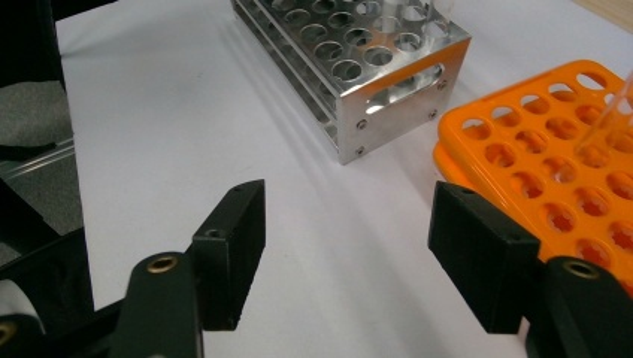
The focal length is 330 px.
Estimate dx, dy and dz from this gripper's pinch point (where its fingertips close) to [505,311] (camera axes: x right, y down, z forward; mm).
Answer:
(34, 23, -40)

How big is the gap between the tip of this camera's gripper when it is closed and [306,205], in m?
0.13

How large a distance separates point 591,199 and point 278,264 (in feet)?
0.62

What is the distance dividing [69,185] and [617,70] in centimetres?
136.9

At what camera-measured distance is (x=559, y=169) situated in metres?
0.19

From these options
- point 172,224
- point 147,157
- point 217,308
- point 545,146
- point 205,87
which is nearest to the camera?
point 217,308

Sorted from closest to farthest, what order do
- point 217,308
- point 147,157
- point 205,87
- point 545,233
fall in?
1. point 217,308
2. point 545,233
3. point 147,157
4. point 205,87

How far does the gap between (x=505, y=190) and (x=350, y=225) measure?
9.9 cm

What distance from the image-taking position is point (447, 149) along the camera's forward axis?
0.709ft

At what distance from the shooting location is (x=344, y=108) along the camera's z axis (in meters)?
0.20

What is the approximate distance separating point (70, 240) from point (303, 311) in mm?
417

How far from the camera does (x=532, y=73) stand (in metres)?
0.29

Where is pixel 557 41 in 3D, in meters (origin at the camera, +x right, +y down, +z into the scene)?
(0.229, -0.131, 0.305)

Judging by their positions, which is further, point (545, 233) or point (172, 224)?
point (172, 224)

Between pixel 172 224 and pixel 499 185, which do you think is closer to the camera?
pixel 499 185

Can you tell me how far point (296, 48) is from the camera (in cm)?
22.2

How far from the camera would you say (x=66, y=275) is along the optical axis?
34.3cm

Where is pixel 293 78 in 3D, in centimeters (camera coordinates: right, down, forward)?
(-2.0, -9.0, 29.0)

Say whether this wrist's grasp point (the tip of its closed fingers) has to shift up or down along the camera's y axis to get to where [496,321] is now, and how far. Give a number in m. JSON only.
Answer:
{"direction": "down", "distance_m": 0.026}

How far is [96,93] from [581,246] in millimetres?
416

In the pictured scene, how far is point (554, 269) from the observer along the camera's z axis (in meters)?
0.06

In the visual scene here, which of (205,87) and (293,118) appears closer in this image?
(293,118)

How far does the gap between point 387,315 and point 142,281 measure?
0.554ft

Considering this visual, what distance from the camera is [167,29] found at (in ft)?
1.23

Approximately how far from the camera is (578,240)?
0.16m

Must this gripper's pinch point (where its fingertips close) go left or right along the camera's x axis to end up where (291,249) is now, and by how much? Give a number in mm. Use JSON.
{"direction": "left", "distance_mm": 26}

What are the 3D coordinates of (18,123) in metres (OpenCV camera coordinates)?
(-1.180, -0.222, 1.278)
